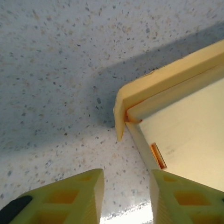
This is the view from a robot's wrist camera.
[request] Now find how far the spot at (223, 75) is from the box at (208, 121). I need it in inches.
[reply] 1.6 in.
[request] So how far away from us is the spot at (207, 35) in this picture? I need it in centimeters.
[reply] 18.6 cm.
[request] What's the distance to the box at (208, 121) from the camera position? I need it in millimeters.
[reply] 135 mm.
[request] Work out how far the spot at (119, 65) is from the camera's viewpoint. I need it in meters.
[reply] 0.172 m.
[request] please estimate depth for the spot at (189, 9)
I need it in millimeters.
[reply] 185 mm.
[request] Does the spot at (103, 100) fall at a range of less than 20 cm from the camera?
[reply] Yes.
